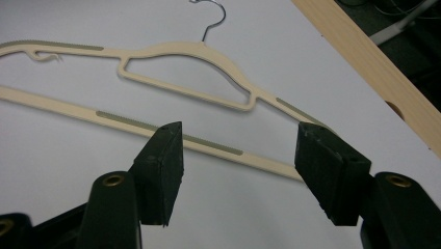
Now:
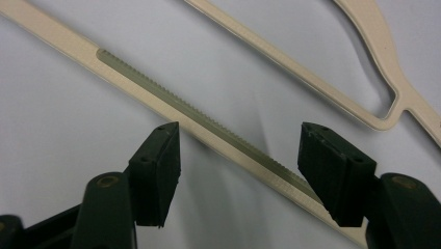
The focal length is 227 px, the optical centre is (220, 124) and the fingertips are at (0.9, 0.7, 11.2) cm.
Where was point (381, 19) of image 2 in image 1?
[230, 62]
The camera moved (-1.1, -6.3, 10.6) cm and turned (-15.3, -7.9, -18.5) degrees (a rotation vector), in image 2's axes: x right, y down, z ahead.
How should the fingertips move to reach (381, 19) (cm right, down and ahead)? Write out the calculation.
Match in image 1: (230, 62)
Lens distortion: small
Without the rotation = (230, 62) rotated by (15.3, 7.9, 18.5) degrees = (297, 2)
Parallax in x = 297 − 381 = -84 px
Pixels from centre = 297 − 220 = 77 px
Depth = (focal length × move right − pixels from centre × move ahead) ÷ parallax = (227 × (-1.1) − 77 × 10.6) ÷ (-84) = (-249.7 − 816.2) ÷ (-84) = -1065.9 ÷ (-84) = 12.7 cm
Right of the camera ≈ 9.1 cm
Down from the camera ≈ -6.0 cm
Offset = (right, down, depth) − fingertips = (9.1, -6.0, 12.7) − (0.9, 0.7, 11.2) = (8.2, -6.7, 1.5) cm
Between the fingers? no
